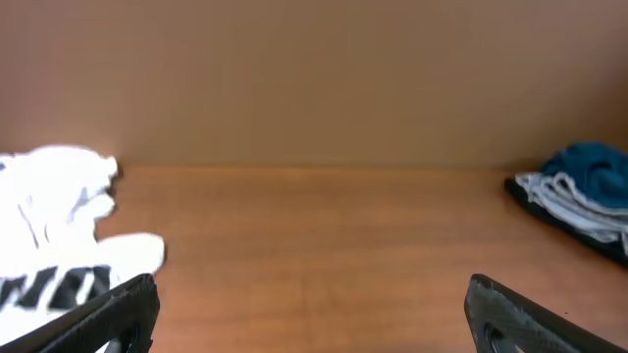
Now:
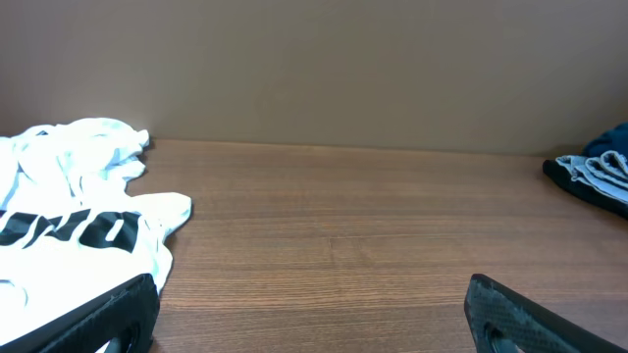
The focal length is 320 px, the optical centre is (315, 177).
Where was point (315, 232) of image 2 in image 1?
[287, 273]
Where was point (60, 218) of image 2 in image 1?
[24, 277]
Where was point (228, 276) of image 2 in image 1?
[202, 329]
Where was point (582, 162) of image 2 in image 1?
[538, 183]
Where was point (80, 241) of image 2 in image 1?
[49, 305]
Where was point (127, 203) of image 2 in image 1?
[95, 252]
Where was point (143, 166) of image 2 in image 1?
[113, 202]
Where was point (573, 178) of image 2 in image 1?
[530, 200]
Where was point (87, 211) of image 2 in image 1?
[55, 268]
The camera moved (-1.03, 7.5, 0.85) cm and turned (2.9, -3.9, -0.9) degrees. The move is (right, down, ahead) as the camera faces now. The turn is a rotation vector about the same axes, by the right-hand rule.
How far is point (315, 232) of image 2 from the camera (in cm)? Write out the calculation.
Match in image 1: (287, 273)
Lens distortion: small
With the camera's turn undone = (287, 273) rotated by (-2.9, 3.9, 0.9) degrees = (307, 290)
Disparity in y = 290 - 232 = 58 px
Pixels from centre = 290 - 177 = 113 px
Depth = (focal length * move down - pixels from centre * move ahead) / disparity = (320 * 7.5 - 113 * 0.85) / 58 = (2400 - 96.05) / 58 = 2303.95 / 58 = 39.7 cm
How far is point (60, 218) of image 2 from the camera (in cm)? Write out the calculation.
Match in image 1: (24, 277)
Lens distortion: small
With the camera's turn undone = (24, 277) rotated by (-2.9, 3.9, 0.9) degrees = (56, 285)
Disparity in y = 285 - 218 = 67 px
Pixels from centre = 285 - 177 = 108 px
Depth = (focal length * move down - pixels from centre * move ahead) / disparity = (320 * 7.5 - 108 * 0.85) / 67 = (2400 - 91.8) / 67 = 2308.2 / 67 = 34.5 cm
